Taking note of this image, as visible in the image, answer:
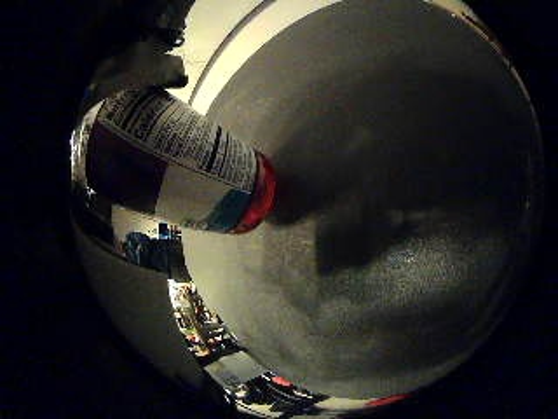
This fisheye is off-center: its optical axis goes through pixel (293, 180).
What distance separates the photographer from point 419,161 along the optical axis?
6.4 cm

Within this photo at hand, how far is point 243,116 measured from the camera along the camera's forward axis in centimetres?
22.3

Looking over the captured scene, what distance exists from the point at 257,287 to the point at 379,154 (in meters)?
0.16

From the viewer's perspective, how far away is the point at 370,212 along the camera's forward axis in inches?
2.95

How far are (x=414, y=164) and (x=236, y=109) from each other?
13.06 inches

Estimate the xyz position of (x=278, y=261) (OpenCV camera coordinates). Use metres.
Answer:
(-0.022, 0.073, 0.101)

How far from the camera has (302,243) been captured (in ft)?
0.31

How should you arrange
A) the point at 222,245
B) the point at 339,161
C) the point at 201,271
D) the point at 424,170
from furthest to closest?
the point at 201,271
the point at 222,245
the point at 339,161
the point at 424,170

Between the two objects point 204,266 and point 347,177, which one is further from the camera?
point 204,266

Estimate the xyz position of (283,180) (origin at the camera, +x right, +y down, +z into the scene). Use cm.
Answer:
(-1.8, 0.4, 12.1)

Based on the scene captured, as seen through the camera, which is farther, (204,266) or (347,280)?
(204,266)

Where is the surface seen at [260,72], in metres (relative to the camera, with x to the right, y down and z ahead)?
(-0.105, -0.254, 0.265)

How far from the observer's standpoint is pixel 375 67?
96 mm

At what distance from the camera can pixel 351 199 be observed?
8.4 cm

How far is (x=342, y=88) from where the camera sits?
4.39 inches

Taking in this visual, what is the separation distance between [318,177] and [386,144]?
0.179 ft

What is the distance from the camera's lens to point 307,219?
0.319ft

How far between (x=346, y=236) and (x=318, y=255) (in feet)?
0.08

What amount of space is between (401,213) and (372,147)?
1.85 inches

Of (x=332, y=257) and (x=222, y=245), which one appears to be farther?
(x=222, y=245)

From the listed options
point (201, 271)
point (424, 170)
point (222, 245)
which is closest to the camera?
point (424, 170)

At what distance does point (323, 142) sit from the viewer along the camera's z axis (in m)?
0.11

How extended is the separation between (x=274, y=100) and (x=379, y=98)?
142 mm
